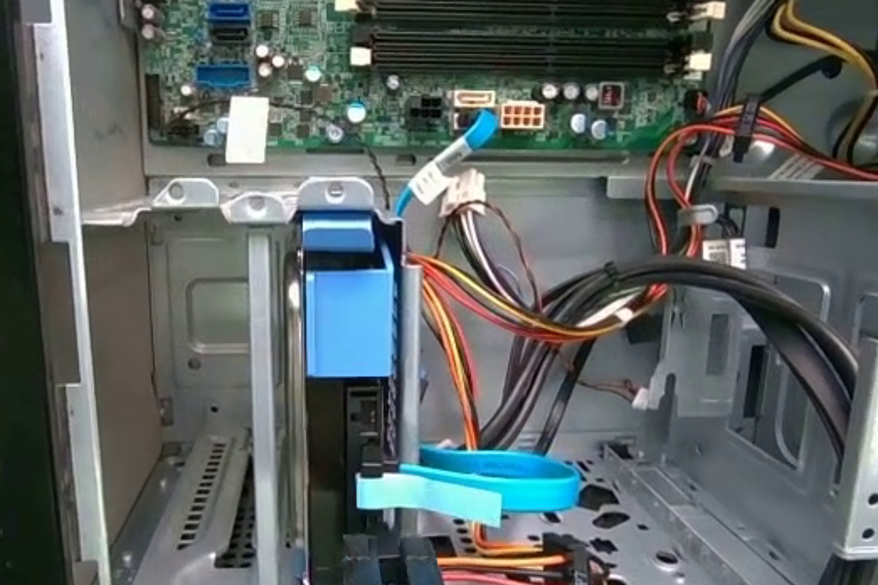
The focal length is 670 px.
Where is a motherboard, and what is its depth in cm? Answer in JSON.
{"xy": [384, 17], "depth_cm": 27.1}
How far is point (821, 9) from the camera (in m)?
0.296
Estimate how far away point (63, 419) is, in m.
0.149
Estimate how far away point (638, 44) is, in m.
0.281
